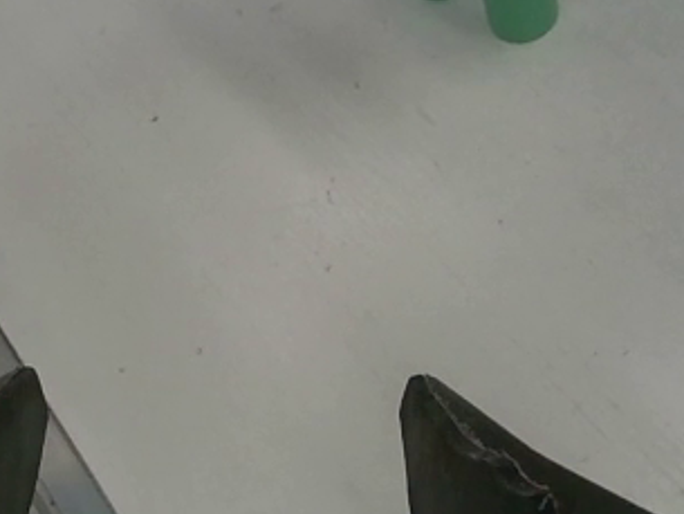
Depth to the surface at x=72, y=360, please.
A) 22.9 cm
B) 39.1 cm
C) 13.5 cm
B)
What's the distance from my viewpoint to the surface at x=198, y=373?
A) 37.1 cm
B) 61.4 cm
A)
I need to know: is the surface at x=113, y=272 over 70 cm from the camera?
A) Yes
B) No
B)
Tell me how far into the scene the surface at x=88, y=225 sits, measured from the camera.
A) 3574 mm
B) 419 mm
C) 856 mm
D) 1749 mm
B)
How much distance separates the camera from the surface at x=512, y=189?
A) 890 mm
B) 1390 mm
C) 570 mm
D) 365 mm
D)
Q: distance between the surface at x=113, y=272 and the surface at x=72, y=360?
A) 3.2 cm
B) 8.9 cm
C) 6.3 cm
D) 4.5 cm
D)
